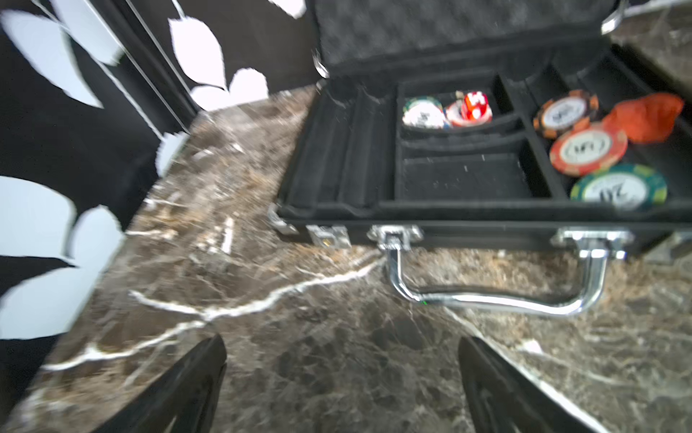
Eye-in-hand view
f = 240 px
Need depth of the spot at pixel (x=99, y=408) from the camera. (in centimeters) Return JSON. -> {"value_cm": 16.3}
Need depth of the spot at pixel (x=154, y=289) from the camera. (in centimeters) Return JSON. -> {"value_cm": 21.1}
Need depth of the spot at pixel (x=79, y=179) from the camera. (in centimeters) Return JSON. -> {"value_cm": 27.3}
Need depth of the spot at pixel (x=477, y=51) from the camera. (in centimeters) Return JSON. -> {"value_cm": 25.0}
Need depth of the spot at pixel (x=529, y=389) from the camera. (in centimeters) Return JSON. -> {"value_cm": 6.5}
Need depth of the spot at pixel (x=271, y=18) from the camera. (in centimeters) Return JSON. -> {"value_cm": 34.1}
